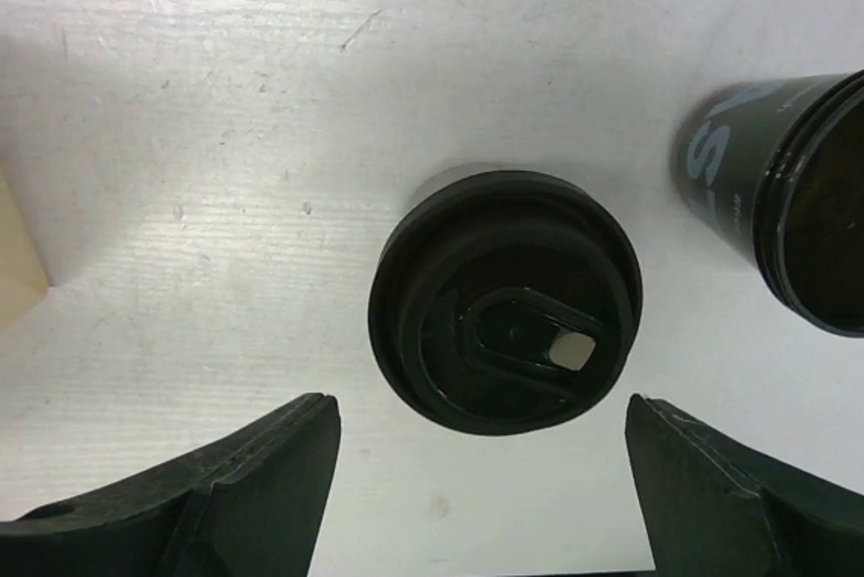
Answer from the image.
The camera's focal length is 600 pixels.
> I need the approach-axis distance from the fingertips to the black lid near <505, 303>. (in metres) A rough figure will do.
0.03 metres
